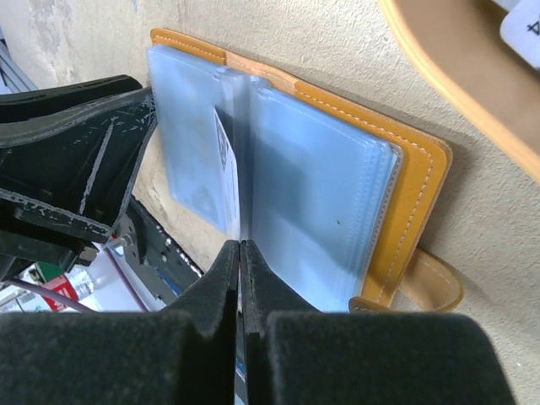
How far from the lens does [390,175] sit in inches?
4.42

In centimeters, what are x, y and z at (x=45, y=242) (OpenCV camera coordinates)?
(-10.3, 1.8, 16.1)

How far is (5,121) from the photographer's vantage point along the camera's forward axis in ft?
0.541

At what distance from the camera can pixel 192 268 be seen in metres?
0.290

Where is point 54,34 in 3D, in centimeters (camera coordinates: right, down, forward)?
(-18.4, -14.4, 30.0)

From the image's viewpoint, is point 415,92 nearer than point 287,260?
Yes

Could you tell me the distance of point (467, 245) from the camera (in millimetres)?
117

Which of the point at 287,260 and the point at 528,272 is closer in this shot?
the point at 528,272

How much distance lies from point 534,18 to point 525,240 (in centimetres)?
6.3

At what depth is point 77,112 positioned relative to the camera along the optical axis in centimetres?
16.1

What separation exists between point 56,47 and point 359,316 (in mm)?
373

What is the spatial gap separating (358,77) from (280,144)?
3.7cm

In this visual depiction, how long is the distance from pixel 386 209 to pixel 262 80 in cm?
6.8

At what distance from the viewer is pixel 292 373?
0.031 m

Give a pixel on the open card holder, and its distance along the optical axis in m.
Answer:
(318, 169), 0.131 m

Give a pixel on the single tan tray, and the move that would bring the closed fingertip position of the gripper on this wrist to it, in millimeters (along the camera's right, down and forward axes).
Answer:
(462,80), offset (43, -37, -88)

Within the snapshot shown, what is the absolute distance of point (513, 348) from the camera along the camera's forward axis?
0.399 feet

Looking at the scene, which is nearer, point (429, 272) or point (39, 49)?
point (429, 272)

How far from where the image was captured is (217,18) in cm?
15.3
